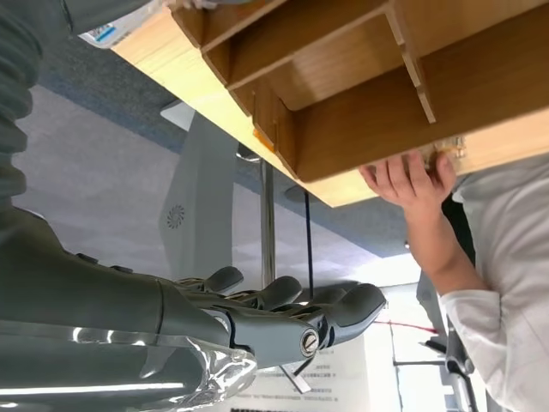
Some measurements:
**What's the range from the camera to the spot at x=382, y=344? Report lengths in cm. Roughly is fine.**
565 cm, roughly.

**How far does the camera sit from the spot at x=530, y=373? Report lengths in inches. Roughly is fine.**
Depth: 24 in.

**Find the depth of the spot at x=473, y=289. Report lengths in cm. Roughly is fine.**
Approximately 72 cm.

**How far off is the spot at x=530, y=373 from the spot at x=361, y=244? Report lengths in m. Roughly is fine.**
Around 3.26 m, point to point.

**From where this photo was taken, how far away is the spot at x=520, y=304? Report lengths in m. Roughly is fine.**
The spot at x=520, y=304 sits about 0.65 m away.

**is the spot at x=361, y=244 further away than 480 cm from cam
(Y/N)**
N

